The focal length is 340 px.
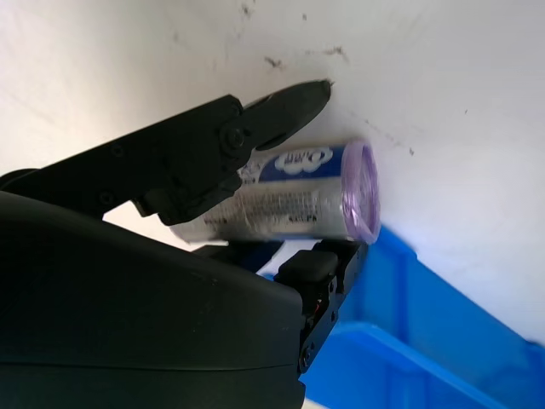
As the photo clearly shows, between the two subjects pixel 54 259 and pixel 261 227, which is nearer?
pixel 54 259

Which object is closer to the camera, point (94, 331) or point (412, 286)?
point (94, 331)

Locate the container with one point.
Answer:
[297,191]

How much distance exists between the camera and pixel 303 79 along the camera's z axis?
6.06 inches

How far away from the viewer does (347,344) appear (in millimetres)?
336

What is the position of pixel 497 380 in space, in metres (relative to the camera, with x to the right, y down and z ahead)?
(0.136, 0.109, 0.207)

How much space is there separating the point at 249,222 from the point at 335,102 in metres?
0.070

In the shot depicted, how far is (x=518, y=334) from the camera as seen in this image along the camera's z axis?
0.843ft

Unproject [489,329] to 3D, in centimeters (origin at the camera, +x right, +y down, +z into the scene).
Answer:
(14.8, 8.7, 23.4)

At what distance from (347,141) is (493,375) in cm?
17.4

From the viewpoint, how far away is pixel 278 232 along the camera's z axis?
5.51 inches

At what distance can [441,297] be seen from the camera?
214 millimetres

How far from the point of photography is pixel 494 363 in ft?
0.704

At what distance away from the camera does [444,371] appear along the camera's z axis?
0.181m

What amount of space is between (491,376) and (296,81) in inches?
8.28

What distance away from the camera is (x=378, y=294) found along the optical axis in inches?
6.95

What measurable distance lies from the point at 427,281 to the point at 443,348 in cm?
4.2

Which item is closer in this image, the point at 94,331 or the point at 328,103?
the point at 94,331
